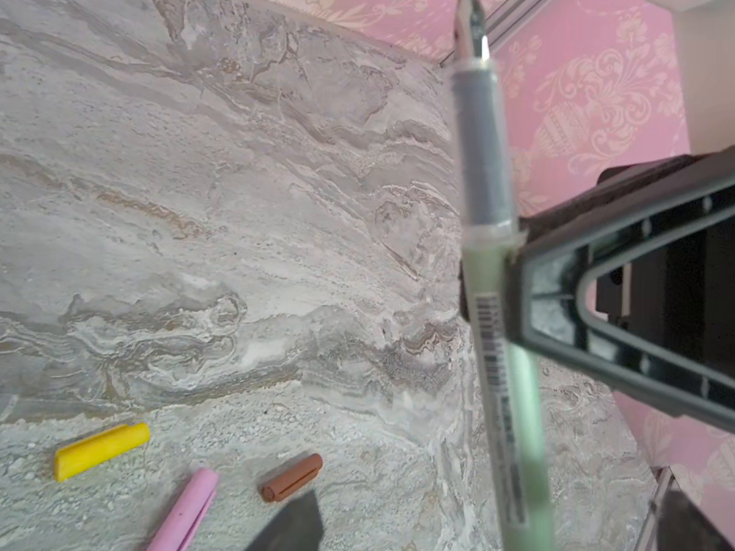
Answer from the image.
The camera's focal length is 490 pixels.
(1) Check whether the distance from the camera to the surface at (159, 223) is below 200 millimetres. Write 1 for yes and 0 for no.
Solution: 0
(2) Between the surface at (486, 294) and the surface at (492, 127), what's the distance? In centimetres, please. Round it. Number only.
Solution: 3
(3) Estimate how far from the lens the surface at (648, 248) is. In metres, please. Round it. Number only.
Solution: 0.09
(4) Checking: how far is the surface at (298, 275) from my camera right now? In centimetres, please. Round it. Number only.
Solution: 44
